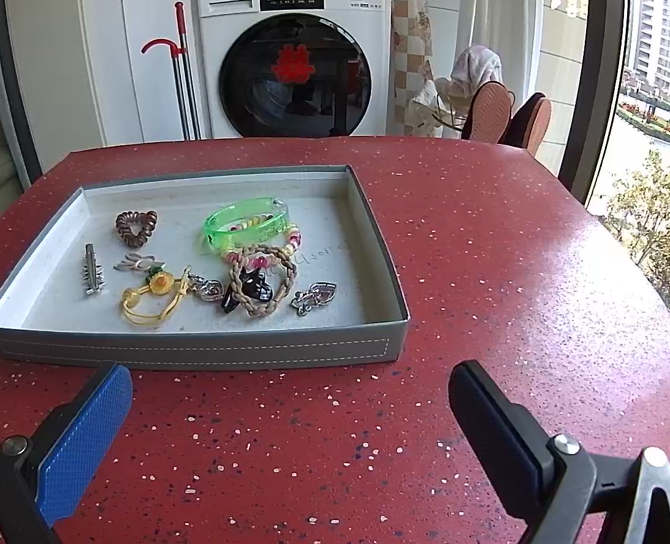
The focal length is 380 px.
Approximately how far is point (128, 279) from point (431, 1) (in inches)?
53.78

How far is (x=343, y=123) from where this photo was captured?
47.67 inches

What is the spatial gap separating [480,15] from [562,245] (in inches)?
38.45

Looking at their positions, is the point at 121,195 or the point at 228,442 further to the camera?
the point at 121,195

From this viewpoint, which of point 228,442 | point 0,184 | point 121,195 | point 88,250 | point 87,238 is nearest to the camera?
point 228,442

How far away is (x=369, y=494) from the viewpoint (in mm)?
164

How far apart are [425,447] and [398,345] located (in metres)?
0.06

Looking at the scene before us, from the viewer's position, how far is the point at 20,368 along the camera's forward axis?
7.60 inches

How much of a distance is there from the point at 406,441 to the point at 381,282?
0.11 metres

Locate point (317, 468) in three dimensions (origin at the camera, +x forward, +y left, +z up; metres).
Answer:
(0.174, 0.007, -0.100)

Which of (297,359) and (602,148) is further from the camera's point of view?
(602,148)

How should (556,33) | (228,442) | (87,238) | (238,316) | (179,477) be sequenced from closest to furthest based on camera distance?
(179,477)
(228,442)
(238,316)
(87,238)
(556,33)

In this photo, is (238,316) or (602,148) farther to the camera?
(602,148)

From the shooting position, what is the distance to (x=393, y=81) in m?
1.19

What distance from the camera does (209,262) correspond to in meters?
0.29

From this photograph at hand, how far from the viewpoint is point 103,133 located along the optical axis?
87.4 cm

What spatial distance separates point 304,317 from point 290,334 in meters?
0.05

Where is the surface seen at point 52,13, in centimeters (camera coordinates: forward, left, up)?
(59.9, 71.7, 68.3)

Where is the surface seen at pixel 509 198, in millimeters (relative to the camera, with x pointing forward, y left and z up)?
(405, -207, 84)

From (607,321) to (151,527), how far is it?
13.67 inches

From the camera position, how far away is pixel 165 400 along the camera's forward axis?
197 mm

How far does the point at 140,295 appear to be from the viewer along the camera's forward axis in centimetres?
25.5

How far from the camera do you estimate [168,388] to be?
204 mm
